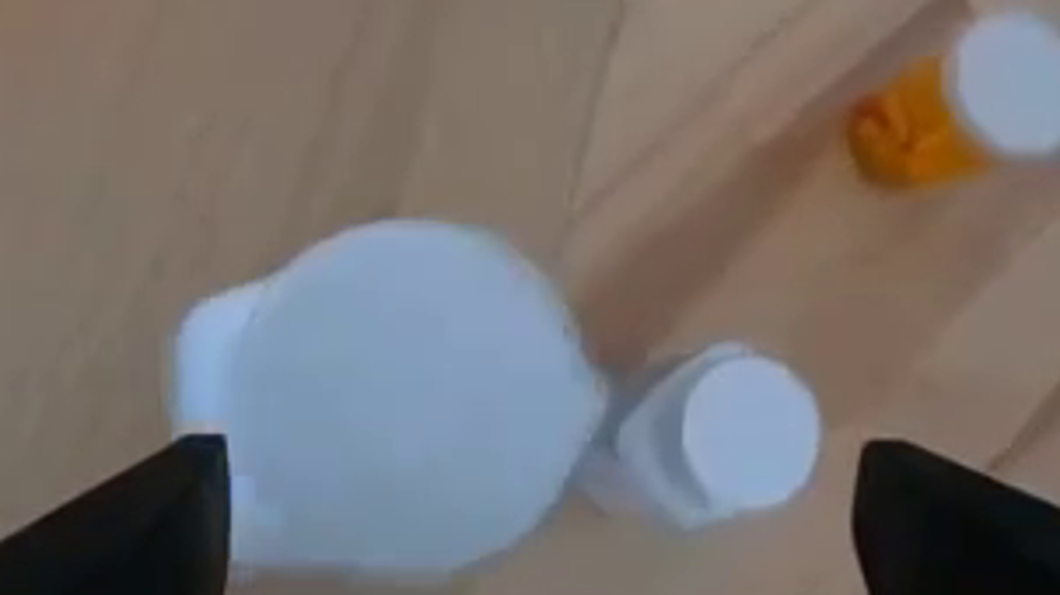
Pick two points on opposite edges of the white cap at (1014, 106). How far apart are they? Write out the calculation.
True size ≈ 4.5 cm
Opposite edges: (1014, 15), (1014, 159)
Apparent size = 159 − 15 = 144 px
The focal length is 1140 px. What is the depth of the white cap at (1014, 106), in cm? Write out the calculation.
Distance from the camera = focal length × true size / apparent size = 1140 × 4.5 / 144 = 35.6 cm
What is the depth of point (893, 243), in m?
0.40
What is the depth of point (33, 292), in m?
0.20
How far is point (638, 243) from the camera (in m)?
0.38
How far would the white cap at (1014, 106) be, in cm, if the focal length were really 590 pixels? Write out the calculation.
Distance from the camera = focal length × true size / apparent size = 590 × 4.5 / 144 = 18.4 cm
